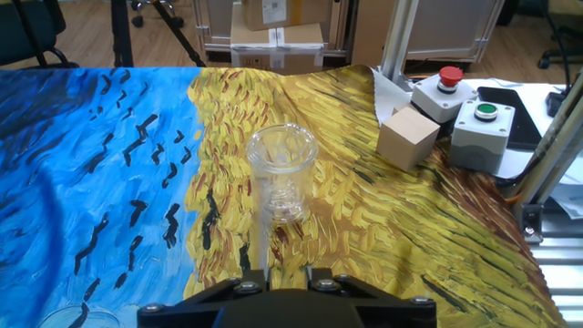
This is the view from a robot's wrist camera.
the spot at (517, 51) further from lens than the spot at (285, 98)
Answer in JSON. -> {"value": true}
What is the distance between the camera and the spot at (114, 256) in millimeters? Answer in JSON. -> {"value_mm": 494}
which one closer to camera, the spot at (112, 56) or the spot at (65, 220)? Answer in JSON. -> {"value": "spot at (65, 220)"}
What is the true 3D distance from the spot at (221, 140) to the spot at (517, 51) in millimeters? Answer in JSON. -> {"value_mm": 2328}
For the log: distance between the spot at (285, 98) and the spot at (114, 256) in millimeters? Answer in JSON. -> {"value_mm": 368}
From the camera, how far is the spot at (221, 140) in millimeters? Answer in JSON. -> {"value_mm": 637}
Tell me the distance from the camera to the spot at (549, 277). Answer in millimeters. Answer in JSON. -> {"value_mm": 496}
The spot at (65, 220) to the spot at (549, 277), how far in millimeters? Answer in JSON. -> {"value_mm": 603}
